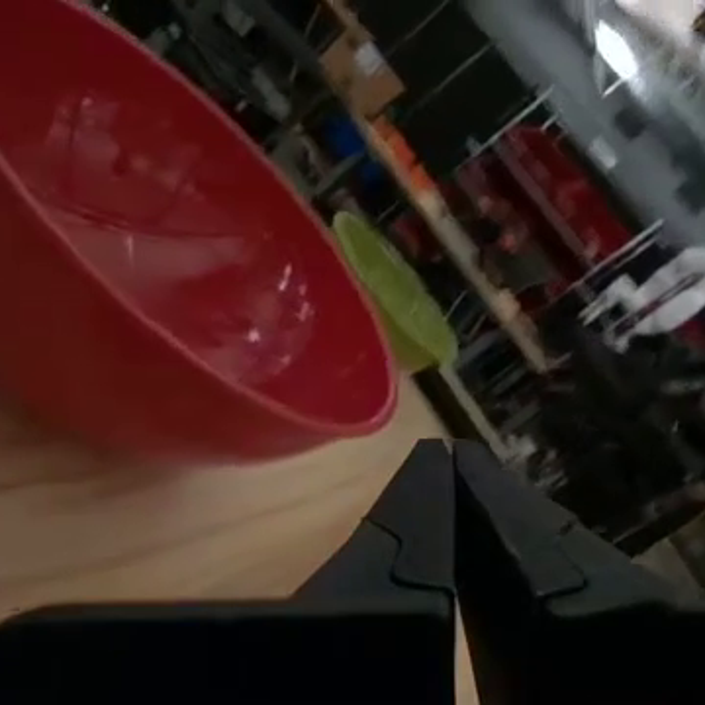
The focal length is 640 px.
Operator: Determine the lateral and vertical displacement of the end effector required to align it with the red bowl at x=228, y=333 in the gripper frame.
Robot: It's 11.1 cm to the left and 5.6 cm down.
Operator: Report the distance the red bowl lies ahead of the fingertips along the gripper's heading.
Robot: 25.3 cm ahead.
